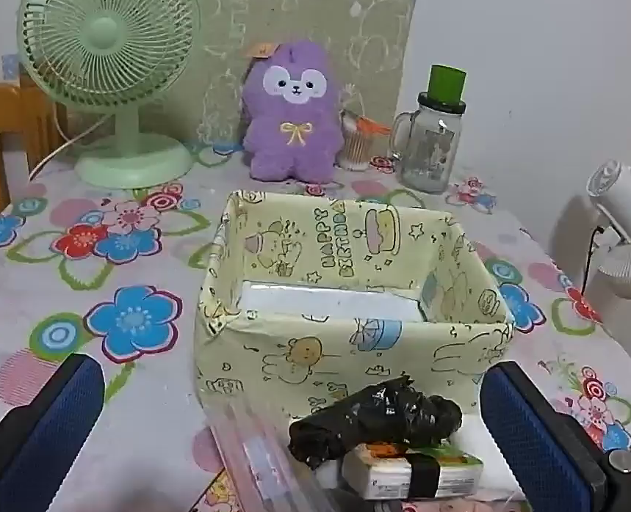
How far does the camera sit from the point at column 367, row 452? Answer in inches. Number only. 9
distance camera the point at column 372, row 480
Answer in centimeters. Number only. 22
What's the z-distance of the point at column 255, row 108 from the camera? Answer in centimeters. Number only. 60
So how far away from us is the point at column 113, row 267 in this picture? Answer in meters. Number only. 0.41
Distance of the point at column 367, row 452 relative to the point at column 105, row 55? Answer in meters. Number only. 0.45
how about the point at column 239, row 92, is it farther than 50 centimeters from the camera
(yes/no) Yes
